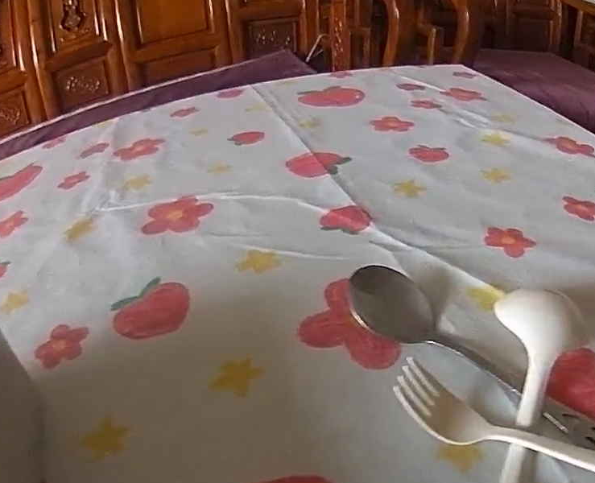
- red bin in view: N
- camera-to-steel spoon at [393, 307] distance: 25 centimetres
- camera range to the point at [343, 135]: 47 centimetres
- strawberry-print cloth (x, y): [244, 244]
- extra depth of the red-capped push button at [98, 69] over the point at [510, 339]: not in frame
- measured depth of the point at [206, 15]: 116 centimetres
